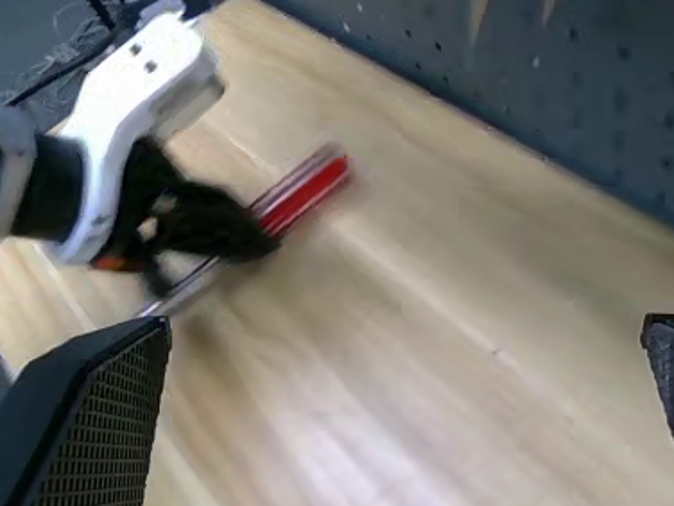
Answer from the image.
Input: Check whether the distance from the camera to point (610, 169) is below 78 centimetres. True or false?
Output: true
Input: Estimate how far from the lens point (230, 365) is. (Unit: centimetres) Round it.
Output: about 34 centimetres
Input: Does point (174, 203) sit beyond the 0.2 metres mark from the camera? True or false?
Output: true
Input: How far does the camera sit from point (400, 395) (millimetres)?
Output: about 304 millimetres
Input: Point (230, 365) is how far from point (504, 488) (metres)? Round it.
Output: about 0.14 metres
